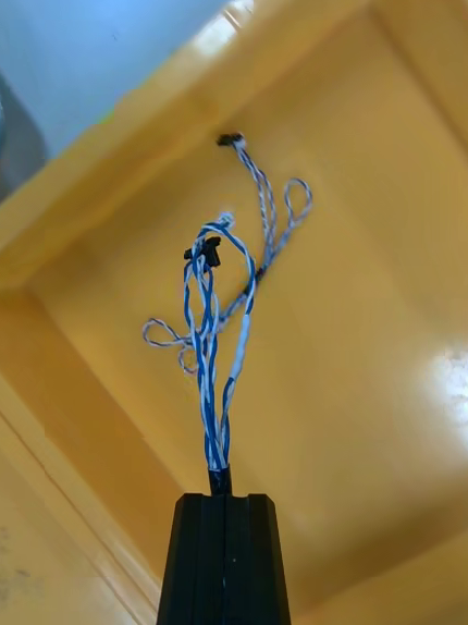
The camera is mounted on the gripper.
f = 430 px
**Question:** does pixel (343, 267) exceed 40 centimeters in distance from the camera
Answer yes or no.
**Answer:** No.

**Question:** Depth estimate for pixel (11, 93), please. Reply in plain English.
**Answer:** The scene depth at pixel (11, 93) is 26.0 centimeters.

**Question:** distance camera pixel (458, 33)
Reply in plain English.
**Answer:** Relative to the camera, pixel (458, 33) sits at a depth of 19.3 centimeters.

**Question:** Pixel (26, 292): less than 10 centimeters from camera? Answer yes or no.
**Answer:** No.

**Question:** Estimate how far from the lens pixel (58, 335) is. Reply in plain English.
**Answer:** The range from the camera to pixel (58, 335) is 28.3 centimeters.

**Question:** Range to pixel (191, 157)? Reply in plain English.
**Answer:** Seen from the camera, pixel (191, 157) lies at a depth of 25.4 centimeters.

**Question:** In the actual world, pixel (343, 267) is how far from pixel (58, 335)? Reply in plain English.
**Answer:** As the crow flies, pixel (343, 267) to pixel (58, 335) is 18.9 centimeters.

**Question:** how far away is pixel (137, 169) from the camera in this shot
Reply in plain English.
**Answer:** The camera is separated from pixel (137, 169) by 24.1 centimeters.

